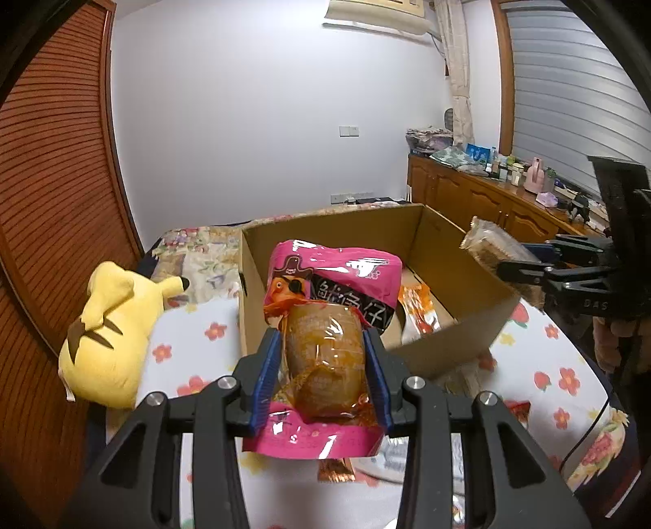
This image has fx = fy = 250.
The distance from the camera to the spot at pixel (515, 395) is 224 mm.
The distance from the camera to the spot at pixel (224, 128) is 1561 mm.
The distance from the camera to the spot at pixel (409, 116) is 1825 mm.
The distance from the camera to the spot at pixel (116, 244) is 767 mm.
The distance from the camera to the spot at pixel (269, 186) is 1930 mm.
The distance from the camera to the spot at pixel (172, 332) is 334 mm.
